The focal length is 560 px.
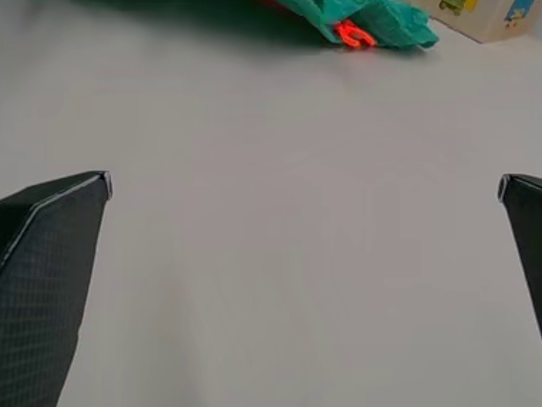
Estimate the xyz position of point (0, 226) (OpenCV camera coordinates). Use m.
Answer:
(-0.034, 0.003, 0.070)

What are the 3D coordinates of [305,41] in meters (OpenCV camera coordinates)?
(0.028, -0.130, 0.442)

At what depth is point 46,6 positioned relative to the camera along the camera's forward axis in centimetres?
37.1

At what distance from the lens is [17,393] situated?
67 mm

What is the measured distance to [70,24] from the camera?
0.357 meters

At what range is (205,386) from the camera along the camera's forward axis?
18.0cm

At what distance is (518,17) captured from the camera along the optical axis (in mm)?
623

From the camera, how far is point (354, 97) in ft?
1.263

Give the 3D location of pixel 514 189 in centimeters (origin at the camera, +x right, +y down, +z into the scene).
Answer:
(4.4, -0.2, 10.0)

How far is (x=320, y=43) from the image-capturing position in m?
0.452

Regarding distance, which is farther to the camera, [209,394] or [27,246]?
[209,394]

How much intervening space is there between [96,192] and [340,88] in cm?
31.5

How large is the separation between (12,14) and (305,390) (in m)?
0.301

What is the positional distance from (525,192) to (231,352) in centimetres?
12.4

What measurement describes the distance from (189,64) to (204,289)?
7.60 inches

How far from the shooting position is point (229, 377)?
0.184 m

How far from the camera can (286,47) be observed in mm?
424

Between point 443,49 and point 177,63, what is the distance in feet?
0.963

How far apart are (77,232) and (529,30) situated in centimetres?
72.0
